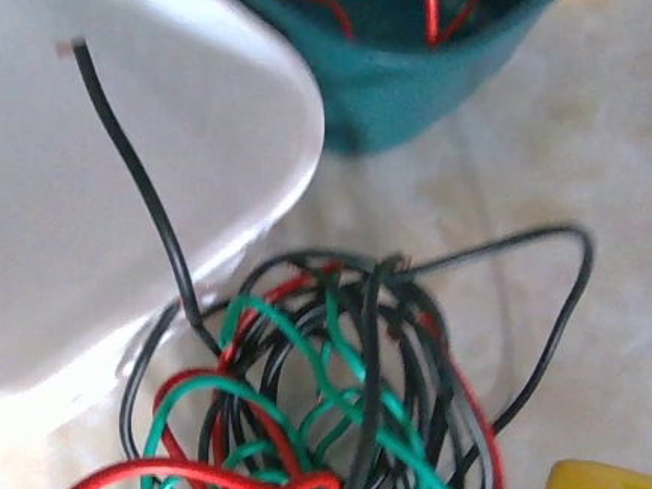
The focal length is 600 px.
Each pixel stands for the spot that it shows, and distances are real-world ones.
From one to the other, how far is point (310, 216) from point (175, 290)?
0.344 ft

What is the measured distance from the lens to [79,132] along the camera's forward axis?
0.750ft

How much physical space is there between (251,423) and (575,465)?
0.100 m

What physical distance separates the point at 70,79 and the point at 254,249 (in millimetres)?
110

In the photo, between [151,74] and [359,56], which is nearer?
[359,56]

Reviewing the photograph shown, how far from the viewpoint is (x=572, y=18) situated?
340mm

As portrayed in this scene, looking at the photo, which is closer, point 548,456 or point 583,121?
point 548,456

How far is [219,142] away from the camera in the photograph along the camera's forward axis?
23.0 centimetres

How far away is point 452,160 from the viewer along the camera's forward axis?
265mm

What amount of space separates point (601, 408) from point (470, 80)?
5.22 inches

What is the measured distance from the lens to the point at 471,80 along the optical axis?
249mm

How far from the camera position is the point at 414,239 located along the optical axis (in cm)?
23.9

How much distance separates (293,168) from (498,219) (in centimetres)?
12.0

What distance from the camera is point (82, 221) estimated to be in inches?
8.22

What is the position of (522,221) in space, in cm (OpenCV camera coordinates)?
(8.0, -0.9, 25.4)

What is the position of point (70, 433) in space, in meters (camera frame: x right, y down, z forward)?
(-0.078, 0.058, 0.172)

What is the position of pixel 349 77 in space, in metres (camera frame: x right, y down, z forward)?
(0.008, -0.057, 0.209)

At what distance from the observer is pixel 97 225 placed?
0.209m

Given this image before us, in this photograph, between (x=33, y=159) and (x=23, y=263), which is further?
(x=33, y=159)

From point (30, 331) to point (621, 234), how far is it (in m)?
0.234

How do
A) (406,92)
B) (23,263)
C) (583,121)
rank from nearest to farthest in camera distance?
(23,263)
(406,92)
(583,121)

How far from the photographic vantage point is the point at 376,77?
0.208m

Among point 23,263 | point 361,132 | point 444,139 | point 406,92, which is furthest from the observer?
point 444,139
